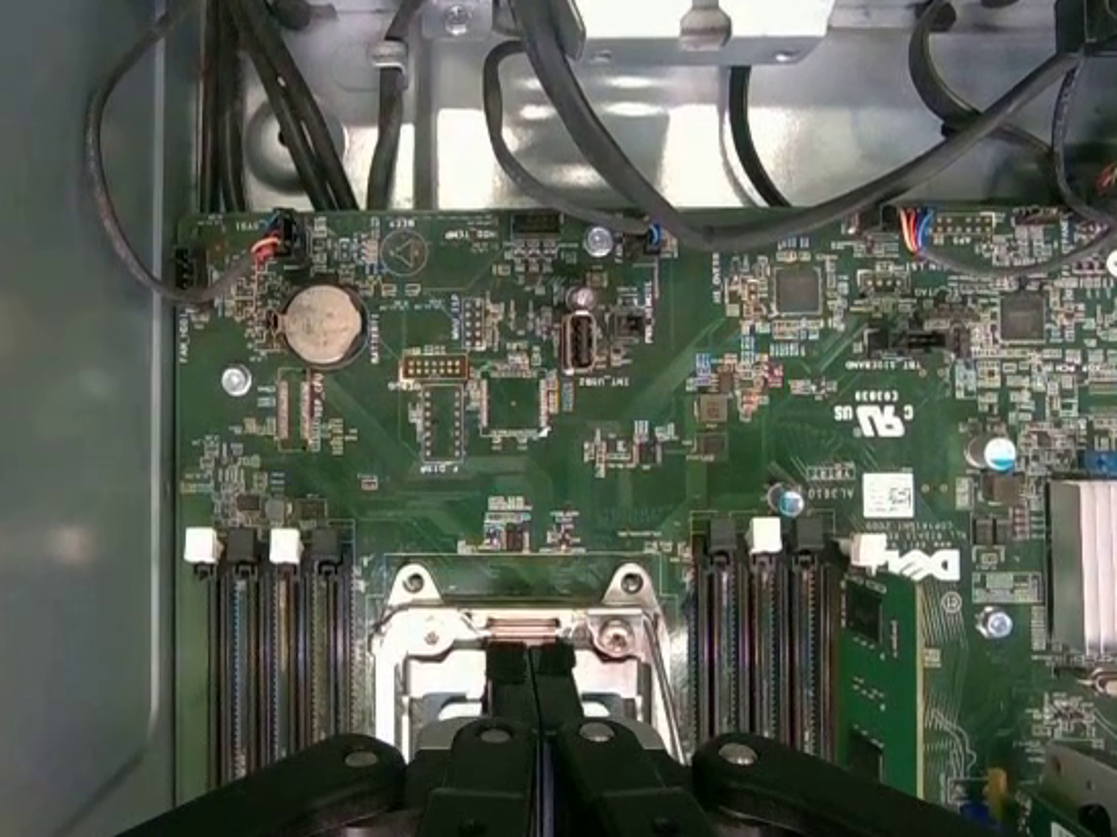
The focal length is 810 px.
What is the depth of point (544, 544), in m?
0.208
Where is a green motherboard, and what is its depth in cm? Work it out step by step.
Position in the image: (523, 405)
Endpoints: (177, 509), (1049, 519)
Apparent size = sqrt((1049 - 177)^2 + (519 - 509)^2) = 872 px
Physical size: about 22.5 cm
Distance from the camera = focal length * physical size / apparent size = 810 * 22.5 / 872 = 20.9 cm
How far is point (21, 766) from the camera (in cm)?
14.7
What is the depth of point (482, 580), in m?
0.208
